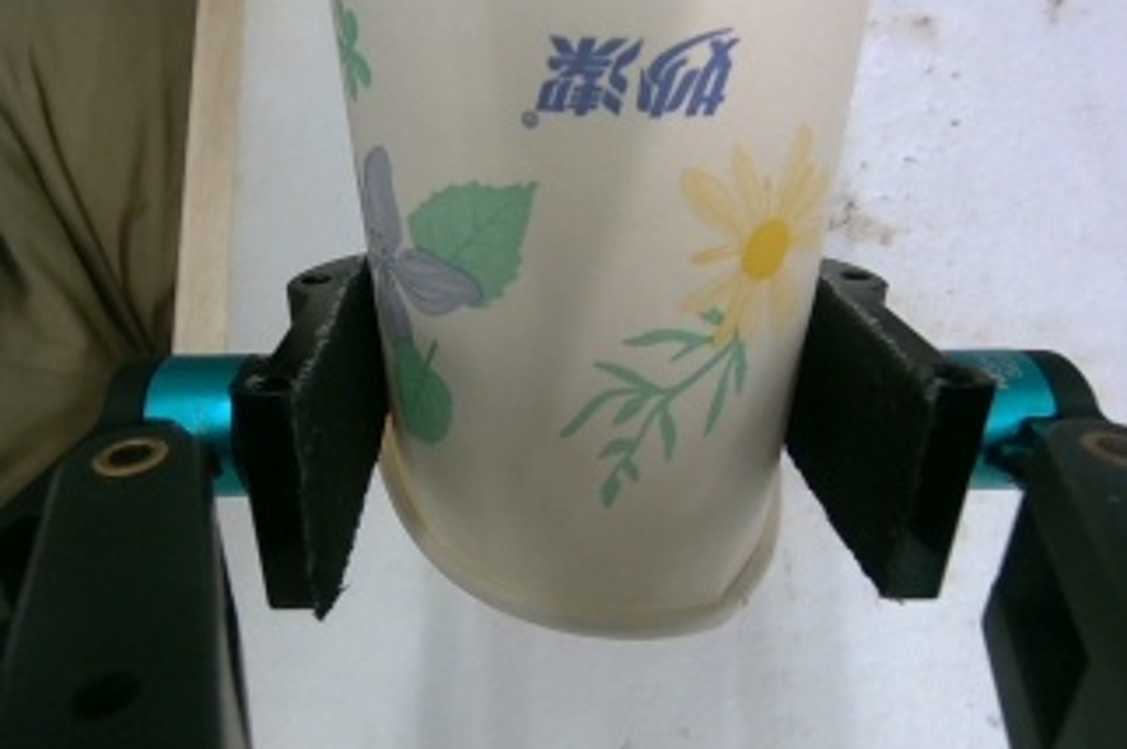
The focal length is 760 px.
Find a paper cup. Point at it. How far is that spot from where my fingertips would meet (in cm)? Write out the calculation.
Where the fingertips would meet: pixel (577, 397), depth ~ 11.2 cm
Paper cup: pixel (596, 78), depth ~ 6.9 cm
Forward = object depth - fingertip depth = 6.9 - 11.2 = -4.3 cm
Right of the fingertips ~ -0.2 cm
Down from the fingertips ~ -3.1 cm
Distance = sqrt(forward**2 + right**2 + down**2) = sqrt((-4.3)**2 + (-0.2)**2 + (-3.1)**2) = 5.3 cm
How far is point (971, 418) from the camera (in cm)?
7.6
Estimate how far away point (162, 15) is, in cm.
32.3
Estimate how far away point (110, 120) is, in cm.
30.7
